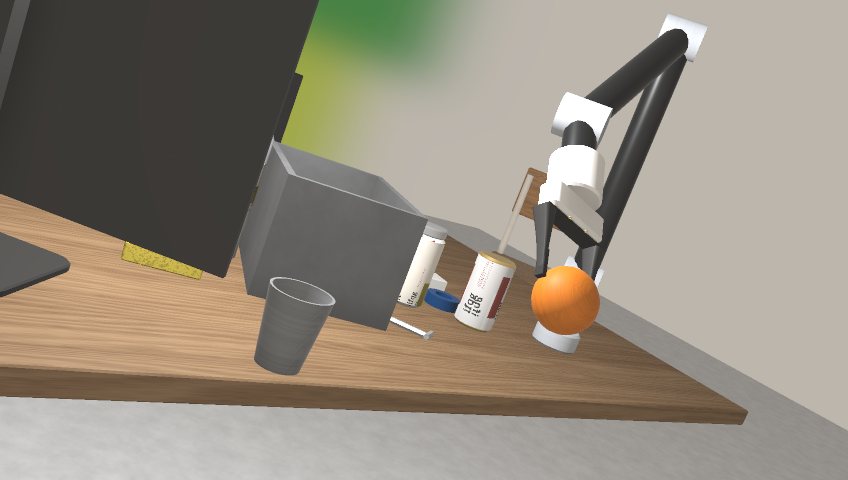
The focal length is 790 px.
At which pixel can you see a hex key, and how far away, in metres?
(412, 328), 1.146 metres

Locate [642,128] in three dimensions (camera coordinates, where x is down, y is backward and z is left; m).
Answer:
(-0.182, -1.285, -0.356)

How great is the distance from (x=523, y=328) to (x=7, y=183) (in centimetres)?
89.6

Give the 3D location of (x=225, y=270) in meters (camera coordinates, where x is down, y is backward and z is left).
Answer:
(0.031, -0.802, 0.202)

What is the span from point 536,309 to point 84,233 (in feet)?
1.957

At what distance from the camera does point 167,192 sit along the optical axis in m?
0.793

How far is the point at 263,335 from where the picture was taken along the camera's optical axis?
825 millimetres

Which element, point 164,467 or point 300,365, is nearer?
point 300,365

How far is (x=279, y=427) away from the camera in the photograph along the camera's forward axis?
2.142 meters

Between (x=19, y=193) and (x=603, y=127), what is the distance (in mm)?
699

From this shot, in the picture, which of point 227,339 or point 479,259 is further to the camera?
point 479,259

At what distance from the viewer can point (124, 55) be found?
77.4 centimetres

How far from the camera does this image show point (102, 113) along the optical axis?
2.574ft

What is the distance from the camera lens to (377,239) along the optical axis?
3.507ft

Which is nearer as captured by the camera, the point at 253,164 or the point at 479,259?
the point at 253,164

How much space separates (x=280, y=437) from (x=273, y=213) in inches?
47.54

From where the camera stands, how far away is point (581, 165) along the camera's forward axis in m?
0.993

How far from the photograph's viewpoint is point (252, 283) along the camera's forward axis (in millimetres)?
1039
